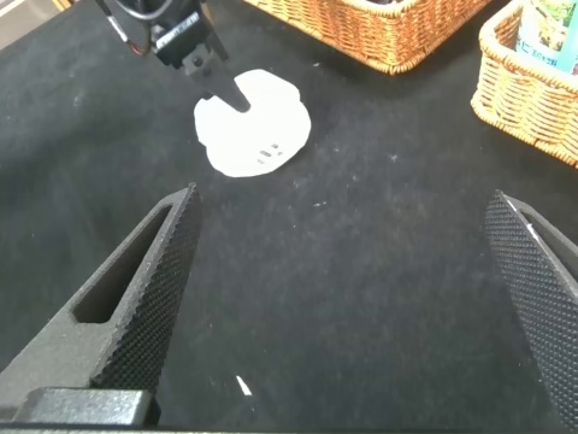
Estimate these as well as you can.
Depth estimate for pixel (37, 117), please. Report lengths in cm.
51.1
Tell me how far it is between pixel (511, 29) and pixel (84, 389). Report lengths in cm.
34.1
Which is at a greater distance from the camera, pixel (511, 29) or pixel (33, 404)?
pixel (511, 29)
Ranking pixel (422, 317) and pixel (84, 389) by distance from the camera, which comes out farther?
pixel (422, 317)
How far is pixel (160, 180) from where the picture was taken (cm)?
39.2
